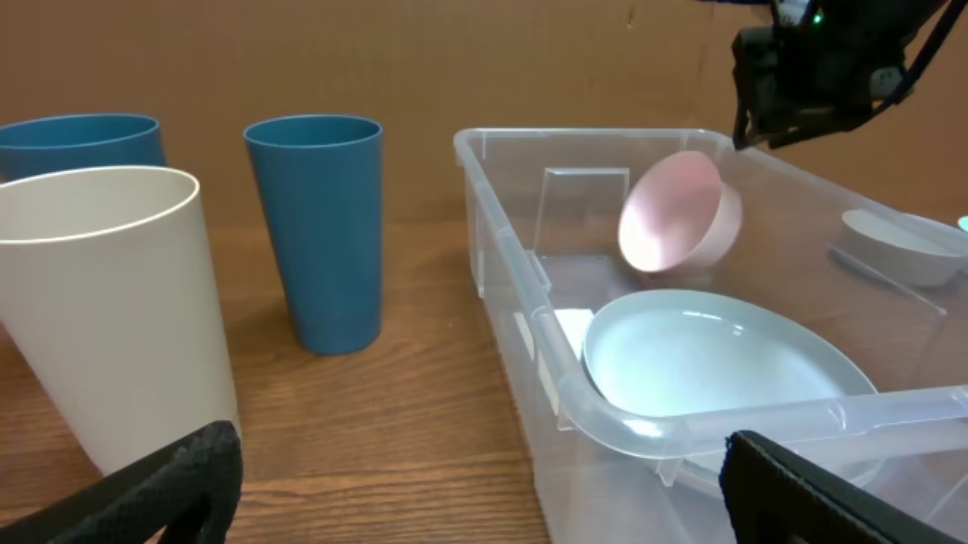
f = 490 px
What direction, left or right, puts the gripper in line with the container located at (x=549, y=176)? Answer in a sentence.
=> Relative to my fingers, the container located at (x=549, y=176) is on my right.
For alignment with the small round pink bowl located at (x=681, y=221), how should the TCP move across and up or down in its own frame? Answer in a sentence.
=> Aligning the claw with the small round pink bowl located at (x=681, y=221) in the gripper's frame takes 18.2 centimetres to the right and 8.5 centimetres down.
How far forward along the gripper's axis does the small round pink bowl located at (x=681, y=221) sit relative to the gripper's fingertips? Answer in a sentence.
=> Along where the gripper points, the separation between its tips and the small round pink bowl located at (x=681, y=221) is 36.1 centimetres.
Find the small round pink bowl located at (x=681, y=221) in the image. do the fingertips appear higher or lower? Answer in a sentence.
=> In the image, the fingertips appear lower than the small round pink bowl located at (x=681, y=221).
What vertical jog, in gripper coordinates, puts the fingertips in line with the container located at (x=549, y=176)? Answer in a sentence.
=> For the arm to point straight at the container located at (x=549, y=176), its up/down shift in the tool frame is 5.6 centimetres down.
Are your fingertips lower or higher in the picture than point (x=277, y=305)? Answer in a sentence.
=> The fingertips are lower in the picture.
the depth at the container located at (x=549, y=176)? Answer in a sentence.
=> The container located at (x=549, y=176) appears at a camera distance of 48.8 centimetres.
